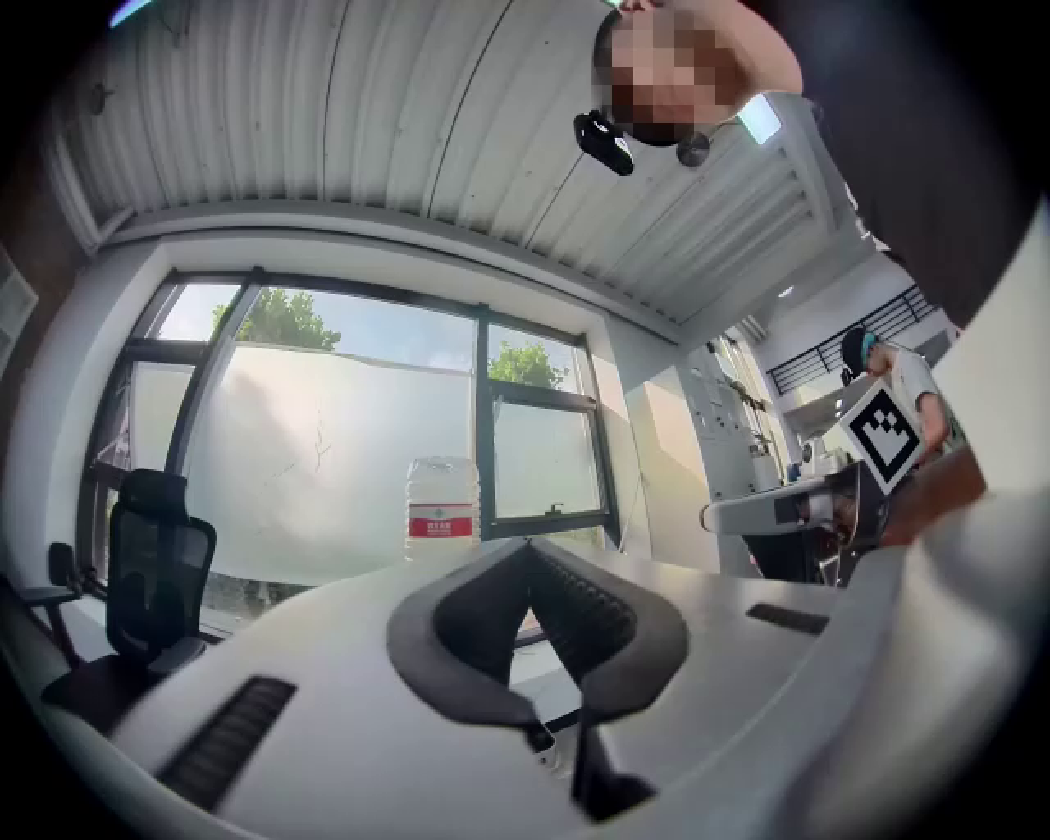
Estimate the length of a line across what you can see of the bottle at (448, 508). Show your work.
Physical size ≈ 22.0 cm
Edges: (407, 508), (478, 508)
Size in pixels = 478 - 407 = 71 px
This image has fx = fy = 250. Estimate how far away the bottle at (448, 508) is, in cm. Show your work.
Depth = focal length · physical size / size in pixels = 250 · 22.0 / 71 = 77.5 cm
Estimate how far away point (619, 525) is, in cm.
156.0
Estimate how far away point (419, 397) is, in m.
1.373
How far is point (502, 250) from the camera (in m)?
1.501
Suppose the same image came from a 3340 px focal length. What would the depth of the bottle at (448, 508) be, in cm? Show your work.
Depth = focal length · physical size / size in pixels = 3340 · 22.0 / 71 = 1034.9 cm
